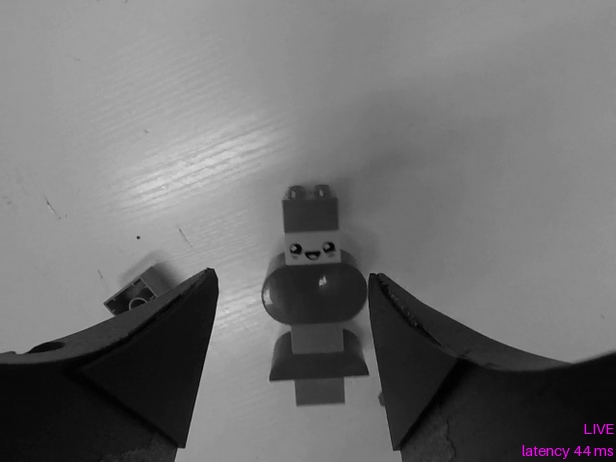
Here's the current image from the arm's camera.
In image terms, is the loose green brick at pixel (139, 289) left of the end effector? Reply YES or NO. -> YES.
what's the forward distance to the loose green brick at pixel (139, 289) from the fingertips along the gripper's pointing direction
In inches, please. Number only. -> 1.7
